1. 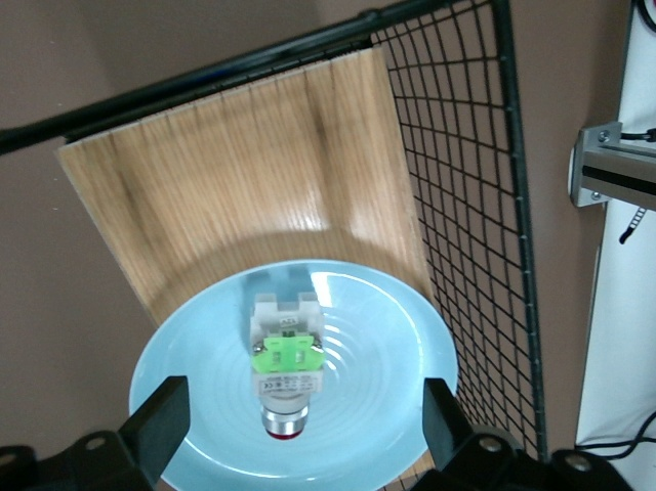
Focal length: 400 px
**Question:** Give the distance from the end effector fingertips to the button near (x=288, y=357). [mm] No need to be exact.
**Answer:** Close to 28 millimeters.

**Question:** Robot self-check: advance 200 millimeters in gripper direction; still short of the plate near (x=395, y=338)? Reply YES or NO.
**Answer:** NO

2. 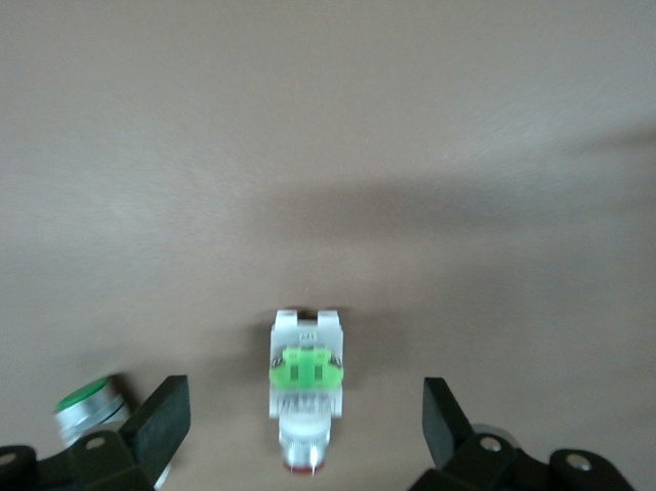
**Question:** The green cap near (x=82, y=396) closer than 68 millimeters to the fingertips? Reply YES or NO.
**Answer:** NO

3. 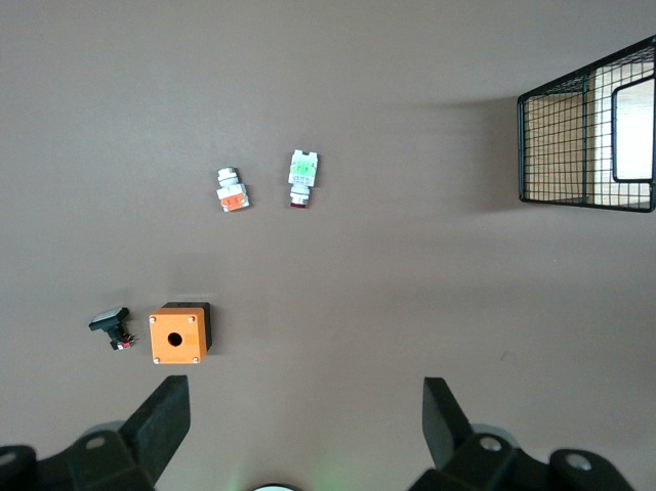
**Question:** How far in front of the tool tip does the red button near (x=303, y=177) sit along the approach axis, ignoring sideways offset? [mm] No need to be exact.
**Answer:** 429 millimeters more.

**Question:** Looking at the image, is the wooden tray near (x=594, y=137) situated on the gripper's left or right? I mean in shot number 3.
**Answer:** Right for the wooden tray near (x=594, y=137).

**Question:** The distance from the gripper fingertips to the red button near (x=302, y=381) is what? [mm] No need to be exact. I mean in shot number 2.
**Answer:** The red button near (x=302, y=381) is 31 millimeters away.

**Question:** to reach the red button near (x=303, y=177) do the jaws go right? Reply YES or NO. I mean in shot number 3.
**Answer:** NO

